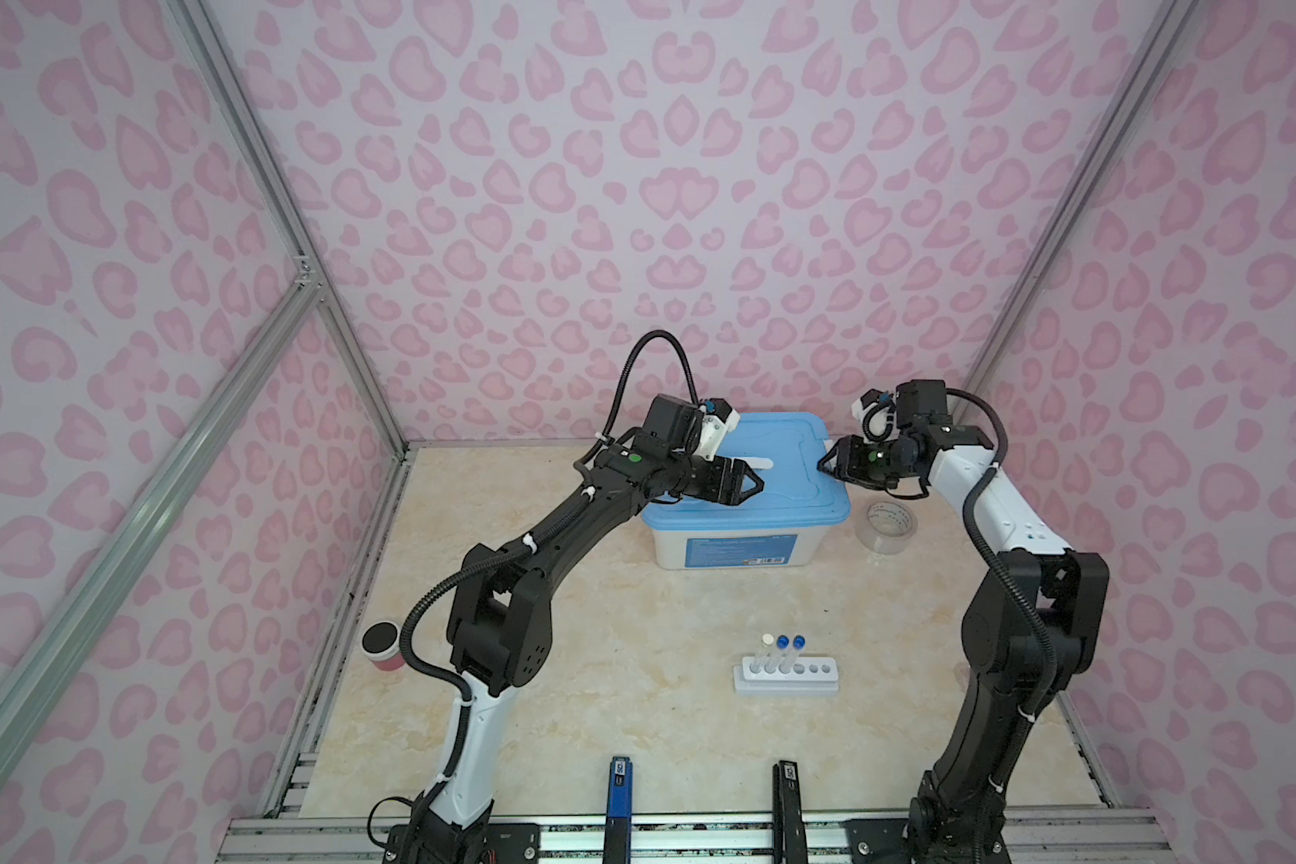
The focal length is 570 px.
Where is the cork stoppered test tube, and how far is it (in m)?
(767, 640), 0.769 m
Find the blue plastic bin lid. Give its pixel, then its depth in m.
(785, 449), 0.966 m
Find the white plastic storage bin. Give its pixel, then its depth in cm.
(676, 548), 96.9 cm
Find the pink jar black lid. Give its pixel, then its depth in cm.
(379, 643), 88.5 cm
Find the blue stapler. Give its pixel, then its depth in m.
(617, 846), 0.709 m
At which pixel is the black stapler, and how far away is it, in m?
(790, 850), 0.698 m
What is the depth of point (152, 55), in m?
0.670
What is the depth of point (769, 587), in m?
1.009
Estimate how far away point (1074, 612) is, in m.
0.521
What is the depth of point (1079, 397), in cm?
90.7
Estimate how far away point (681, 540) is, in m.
0.944
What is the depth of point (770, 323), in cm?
105.7
